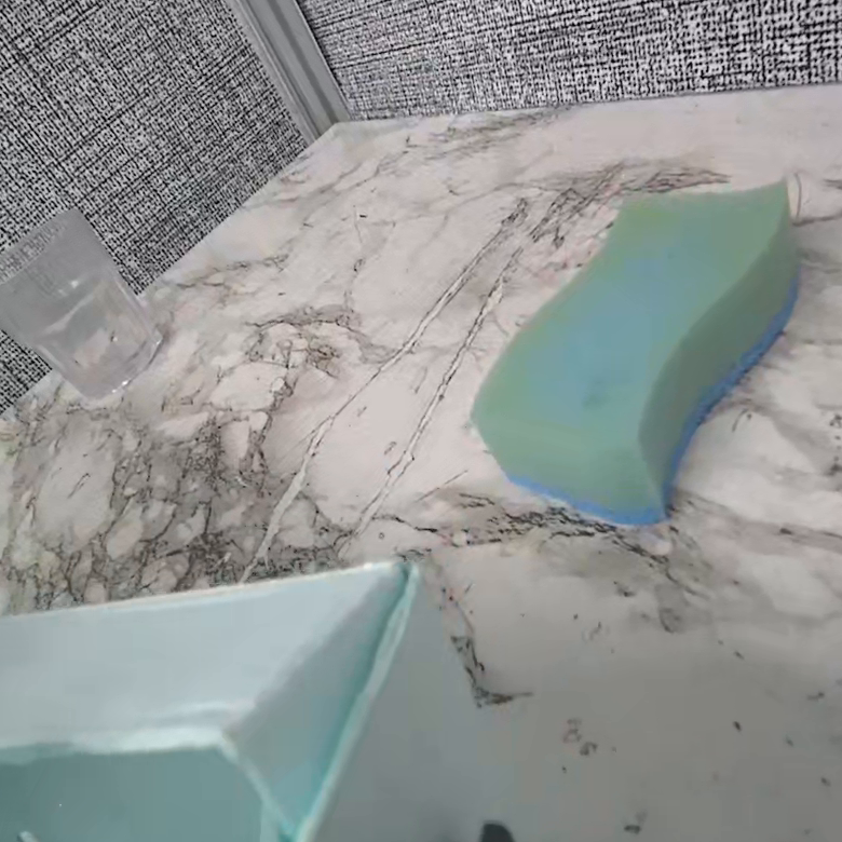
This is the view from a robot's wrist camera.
Which way does the blue underside need to move, left or right, to be horizontally centred in the photo? Left
Quick check: is the green curved sponge less than 3 centimeters wide? (Y/N) N
If the blue underside near x=697, y=415 marks the destination, how far should the green curved sponge near x=619, y=365 travel left/right, up/down and forward/back as the camera sees it? (in centimetres) Right 2.5 centimeters, down 1.3 centimeters, forward 0.6 centimeters
